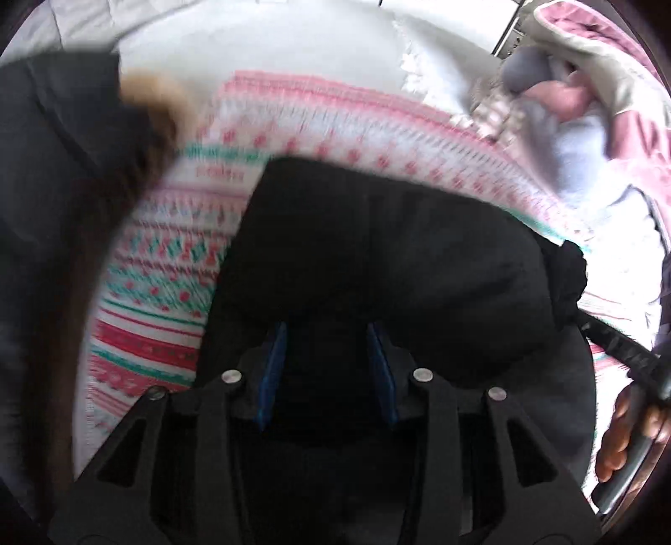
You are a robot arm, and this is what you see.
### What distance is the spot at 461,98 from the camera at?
32.5 cm

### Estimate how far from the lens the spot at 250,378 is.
8.2 cm

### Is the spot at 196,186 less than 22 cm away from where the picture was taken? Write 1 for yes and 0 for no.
1

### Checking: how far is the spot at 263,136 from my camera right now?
19.9 cm

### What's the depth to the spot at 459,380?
13.0 cm

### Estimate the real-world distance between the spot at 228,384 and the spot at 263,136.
19.7 cm

